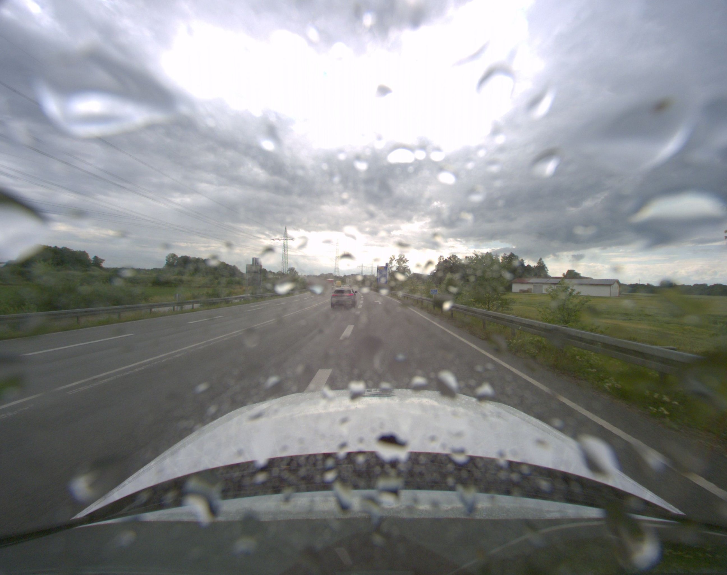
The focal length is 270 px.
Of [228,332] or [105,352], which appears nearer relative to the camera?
[105,352]

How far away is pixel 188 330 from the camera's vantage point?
10.4m

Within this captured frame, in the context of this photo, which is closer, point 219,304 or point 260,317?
point 260,317

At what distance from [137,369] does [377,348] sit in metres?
4.99

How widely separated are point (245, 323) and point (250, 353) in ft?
20.3

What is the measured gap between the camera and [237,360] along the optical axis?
5964mm

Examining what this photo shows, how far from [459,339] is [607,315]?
4820 cm

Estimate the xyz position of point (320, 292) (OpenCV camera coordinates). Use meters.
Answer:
(-3.23, 0.47, 18.31)

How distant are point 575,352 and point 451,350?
7.69 feet

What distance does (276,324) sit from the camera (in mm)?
11769

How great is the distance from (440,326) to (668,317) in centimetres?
5587

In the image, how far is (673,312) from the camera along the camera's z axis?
52.6 m

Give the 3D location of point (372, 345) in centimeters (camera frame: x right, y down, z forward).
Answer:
(9, 154, 716)

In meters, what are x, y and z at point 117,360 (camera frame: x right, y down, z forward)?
(-5.51, 1.62, 5.98)

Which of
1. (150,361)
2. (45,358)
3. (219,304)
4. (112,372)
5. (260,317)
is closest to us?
(112,372)

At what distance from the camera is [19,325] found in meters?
10.2

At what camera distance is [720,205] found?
7896 mm

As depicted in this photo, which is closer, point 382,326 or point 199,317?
point 382,326

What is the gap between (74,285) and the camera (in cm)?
2880

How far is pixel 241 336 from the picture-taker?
9.09 metres

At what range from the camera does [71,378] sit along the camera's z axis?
4835 mm

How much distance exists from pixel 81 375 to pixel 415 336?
7454 millimetres

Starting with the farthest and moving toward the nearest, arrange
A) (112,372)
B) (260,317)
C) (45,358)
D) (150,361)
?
(260,317) > (45,358) > (150,361) > (112,372)
